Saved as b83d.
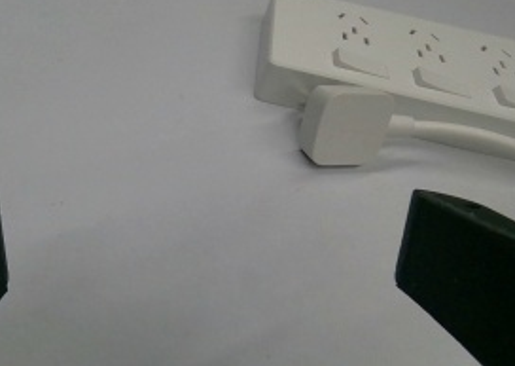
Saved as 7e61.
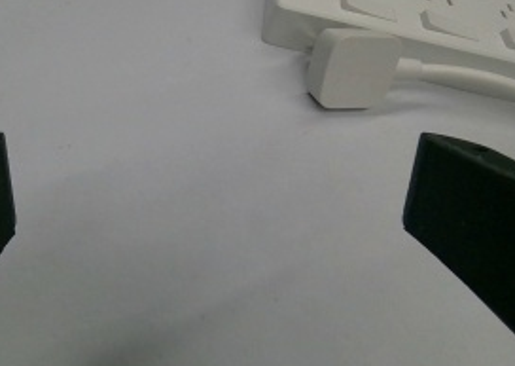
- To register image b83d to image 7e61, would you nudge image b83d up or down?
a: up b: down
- a
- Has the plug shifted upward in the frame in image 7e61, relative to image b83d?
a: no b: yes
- b
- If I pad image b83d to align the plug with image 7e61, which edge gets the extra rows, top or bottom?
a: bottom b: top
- a
